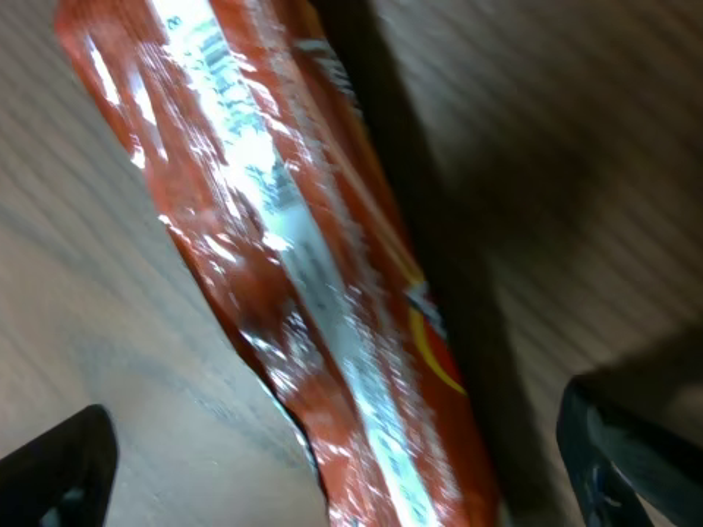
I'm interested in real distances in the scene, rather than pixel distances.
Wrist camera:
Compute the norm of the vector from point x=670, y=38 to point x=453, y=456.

2.8 in

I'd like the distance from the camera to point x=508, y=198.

3.2 in

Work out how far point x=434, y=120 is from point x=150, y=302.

3.6 in

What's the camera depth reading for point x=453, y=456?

3.4 in

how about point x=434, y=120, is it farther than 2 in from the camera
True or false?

True

